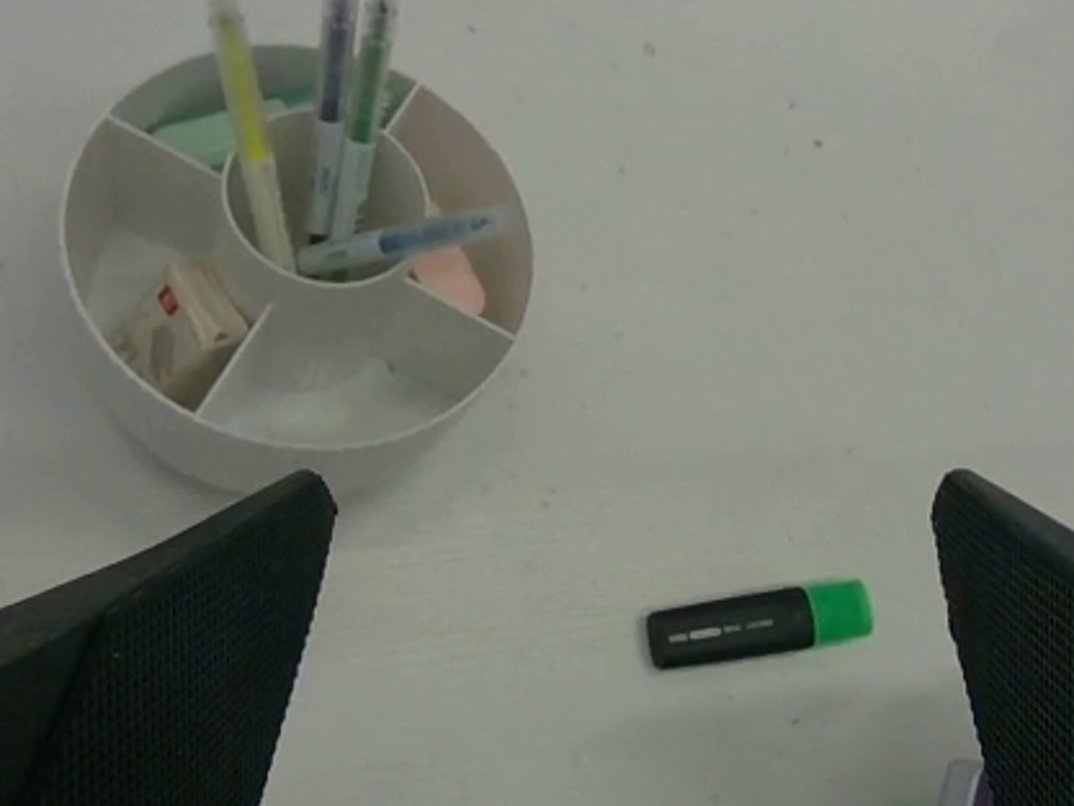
Quick one: depth of the mint marker at x=776, y=621? (in cm) Digits only.
=> 43.3
What's the grasp width for the mint marker at x=776, y=621? (in cm) Digits only.
=> 2.7
Looking at this photo, what's the depth of the yellow pen at x=233, y=50? (in cm) Digits only.
=> 27.3
